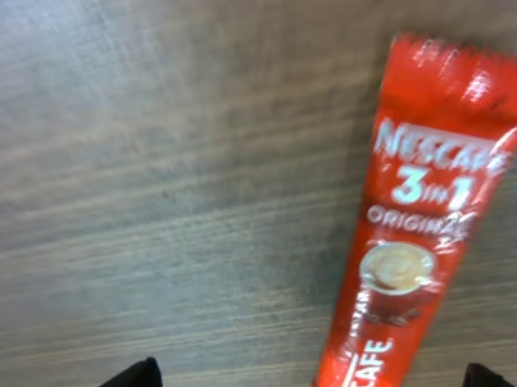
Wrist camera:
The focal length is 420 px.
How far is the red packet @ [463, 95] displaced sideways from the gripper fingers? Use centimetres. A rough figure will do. 3 centimetres to the right
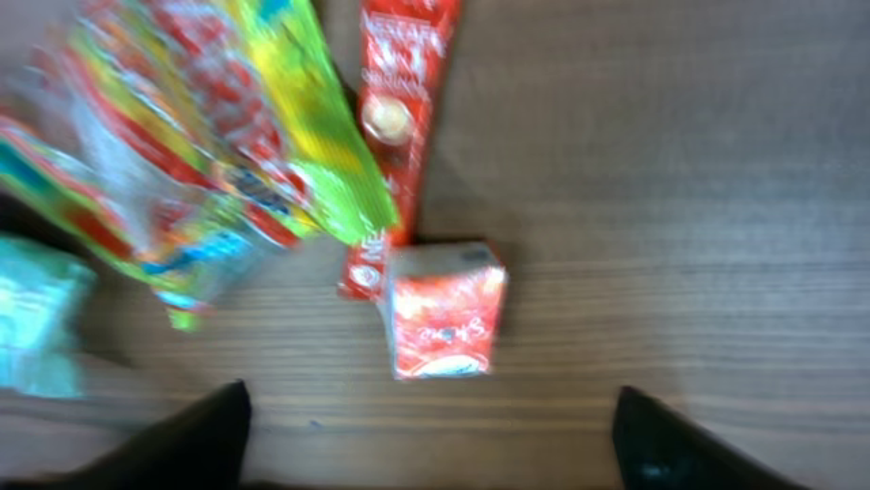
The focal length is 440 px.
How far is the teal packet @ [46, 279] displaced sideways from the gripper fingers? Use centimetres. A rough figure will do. 20 centimetres to the left
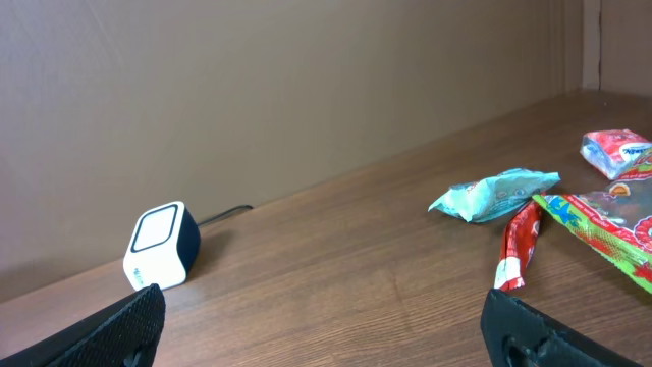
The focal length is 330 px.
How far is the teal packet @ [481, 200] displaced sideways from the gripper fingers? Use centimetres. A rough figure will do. 17 centimetres to the right
